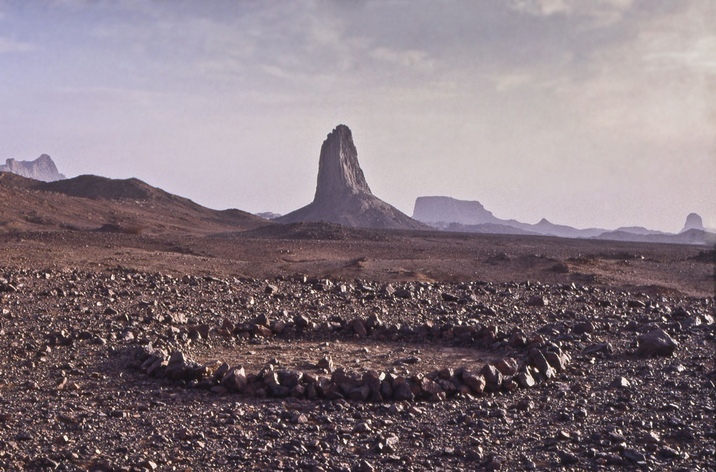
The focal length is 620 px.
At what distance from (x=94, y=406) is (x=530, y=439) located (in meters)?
4.45

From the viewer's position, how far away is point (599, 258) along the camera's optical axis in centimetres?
3325

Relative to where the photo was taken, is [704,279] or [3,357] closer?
[3,357]

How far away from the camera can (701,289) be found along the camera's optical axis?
23.3 meters

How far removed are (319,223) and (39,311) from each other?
45.2m

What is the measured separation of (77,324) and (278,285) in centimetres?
628

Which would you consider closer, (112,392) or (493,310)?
(112,392)

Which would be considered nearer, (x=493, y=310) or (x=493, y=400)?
(x=493, y=400)

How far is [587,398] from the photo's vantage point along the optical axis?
24.1 ft

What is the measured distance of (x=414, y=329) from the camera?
1061cm

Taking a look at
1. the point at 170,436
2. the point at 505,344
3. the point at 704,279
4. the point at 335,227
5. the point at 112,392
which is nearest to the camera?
the point at 170,436

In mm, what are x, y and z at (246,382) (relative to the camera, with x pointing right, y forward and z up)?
(-1271, 7133, -1675)

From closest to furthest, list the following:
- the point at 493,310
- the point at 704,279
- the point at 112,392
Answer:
the point at 112,392 < the point at 493,310 < the point at 704,279

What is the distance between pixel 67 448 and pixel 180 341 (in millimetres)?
3941

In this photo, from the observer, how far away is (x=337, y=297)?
46.0 feet

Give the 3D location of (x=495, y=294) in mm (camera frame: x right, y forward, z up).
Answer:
(3546, 16078, -1492)

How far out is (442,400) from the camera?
7.07 meters

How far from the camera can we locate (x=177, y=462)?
5.22 m

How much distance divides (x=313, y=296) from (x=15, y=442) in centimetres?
875

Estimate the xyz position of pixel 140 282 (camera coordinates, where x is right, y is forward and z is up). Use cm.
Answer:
(-515, 1480, -110)

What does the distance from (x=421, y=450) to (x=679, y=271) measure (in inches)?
1045

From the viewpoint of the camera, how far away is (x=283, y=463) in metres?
5.27

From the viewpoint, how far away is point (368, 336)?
10.4 metres
